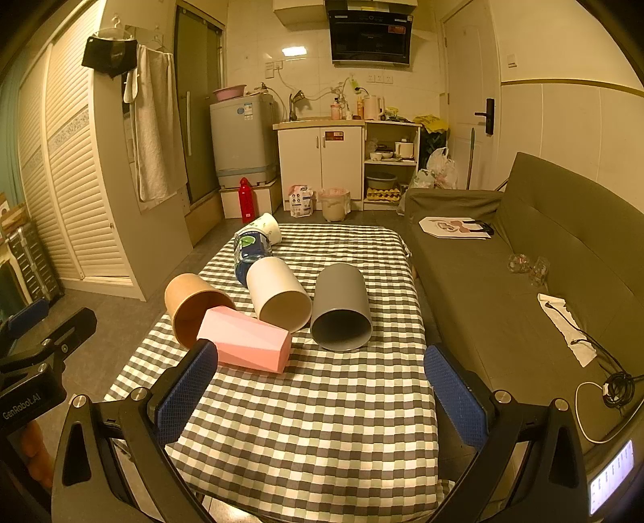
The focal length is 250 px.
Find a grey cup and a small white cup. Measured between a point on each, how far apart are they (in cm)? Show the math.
Grey cup: pixel (343, 307), depth ≈ 26.4 cm
Small white cup: pixel (268, 227), depth ≈ 49.0 cm
Difference in the image plane ≈ 18.1 cm
Depth difference = 49.0 − 26.4 = 22.6 cm
Straight-line distance = √(difference in the image plane² + depth difference²) = √(18.1² + 22.6²) = 29.0 cm
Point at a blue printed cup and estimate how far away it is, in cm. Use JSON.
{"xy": [250, 254], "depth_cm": 37.8}
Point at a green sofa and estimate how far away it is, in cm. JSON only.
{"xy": [523, 274], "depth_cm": 72.9}
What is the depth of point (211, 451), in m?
0.176
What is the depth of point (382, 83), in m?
1.815
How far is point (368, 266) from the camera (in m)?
0.450
